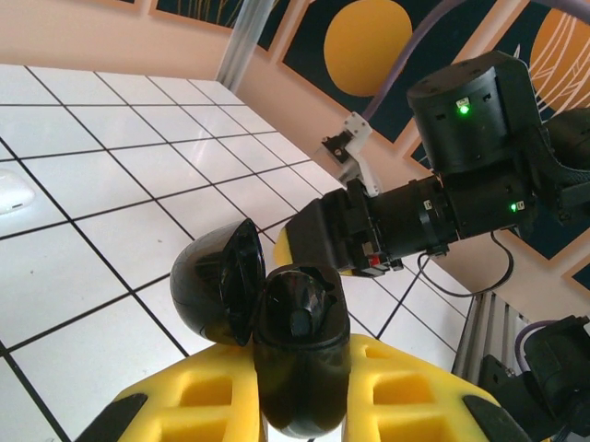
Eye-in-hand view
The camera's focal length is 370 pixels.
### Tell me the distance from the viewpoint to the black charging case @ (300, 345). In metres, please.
0.066 m.

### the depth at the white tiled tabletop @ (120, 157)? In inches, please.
18.3 in.

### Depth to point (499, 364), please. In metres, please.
0.508 m.

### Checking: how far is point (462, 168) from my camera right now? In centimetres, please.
25.0 cm.

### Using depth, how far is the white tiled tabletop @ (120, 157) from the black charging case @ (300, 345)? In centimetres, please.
46.8 cm.

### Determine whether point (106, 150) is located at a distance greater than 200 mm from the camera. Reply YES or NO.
YES.

